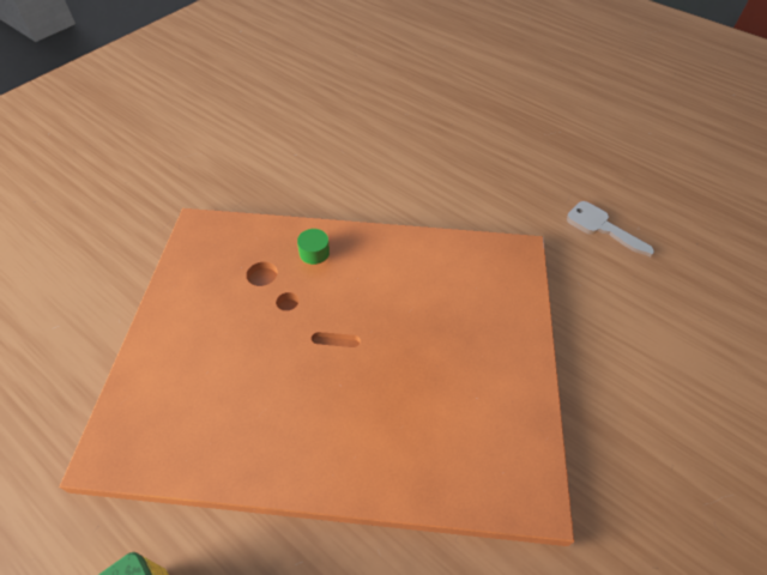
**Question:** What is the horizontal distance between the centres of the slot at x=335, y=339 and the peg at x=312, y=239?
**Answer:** Around 0.057 m.

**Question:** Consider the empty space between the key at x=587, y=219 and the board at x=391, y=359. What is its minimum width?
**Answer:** Around 0.028 m.

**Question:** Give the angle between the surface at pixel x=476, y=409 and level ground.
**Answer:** Around 0 degrees.

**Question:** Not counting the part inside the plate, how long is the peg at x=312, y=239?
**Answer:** Around 0.011 m.

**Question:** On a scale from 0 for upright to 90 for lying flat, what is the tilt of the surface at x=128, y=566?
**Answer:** Around 90 degrees.

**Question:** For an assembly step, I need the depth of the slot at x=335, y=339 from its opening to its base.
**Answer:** Around 0.005 m.

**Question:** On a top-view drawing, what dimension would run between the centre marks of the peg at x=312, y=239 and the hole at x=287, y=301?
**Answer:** Around 0.035 m.

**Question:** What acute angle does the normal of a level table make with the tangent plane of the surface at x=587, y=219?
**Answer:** Around 88 degrees.

